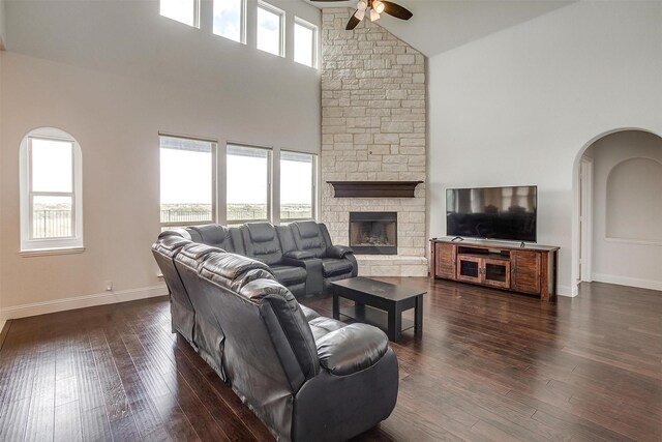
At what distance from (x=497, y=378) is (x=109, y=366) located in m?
3.09

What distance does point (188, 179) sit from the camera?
5297 millimetres

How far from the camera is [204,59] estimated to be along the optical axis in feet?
17.2

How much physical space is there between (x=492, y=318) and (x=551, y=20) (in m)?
4.46

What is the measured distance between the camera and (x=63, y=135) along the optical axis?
4.32 m

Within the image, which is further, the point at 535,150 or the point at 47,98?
the point at 535,150

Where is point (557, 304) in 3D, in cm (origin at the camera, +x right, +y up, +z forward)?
(303, -112, 454)

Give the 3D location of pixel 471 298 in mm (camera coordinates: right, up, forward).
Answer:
(1992, -1103, 4812)

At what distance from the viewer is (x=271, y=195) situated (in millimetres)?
6250

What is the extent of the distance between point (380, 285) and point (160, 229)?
131 inches

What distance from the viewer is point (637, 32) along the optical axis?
431 cm

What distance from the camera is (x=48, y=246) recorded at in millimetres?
4266

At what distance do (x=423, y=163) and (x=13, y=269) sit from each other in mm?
6339

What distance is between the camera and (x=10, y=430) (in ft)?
6.59

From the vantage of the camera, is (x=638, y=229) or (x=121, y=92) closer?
(x=121, y=92)

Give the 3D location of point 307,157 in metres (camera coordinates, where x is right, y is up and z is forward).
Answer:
(-0.47, 1.26, 6.78)

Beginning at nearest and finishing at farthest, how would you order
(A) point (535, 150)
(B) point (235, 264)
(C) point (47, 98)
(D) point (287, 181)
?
1. (B) point (235, 264)
2. (C) point (47, 98)
3. (A) point (535, 150)
4. (D) point (287, 181)

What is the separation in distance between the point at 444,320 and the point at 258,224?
3.00 metres

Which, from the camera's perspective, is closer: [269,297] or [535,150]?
[269,297]

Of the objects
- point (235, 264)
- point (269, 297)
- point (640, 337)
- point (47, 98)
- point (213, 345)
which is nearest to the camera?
point (269, 297)

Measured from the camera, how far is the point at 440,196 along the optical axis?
21.4 ft

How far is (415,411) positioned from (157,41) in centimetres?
551

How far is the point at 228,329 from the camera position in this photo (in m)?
2.10
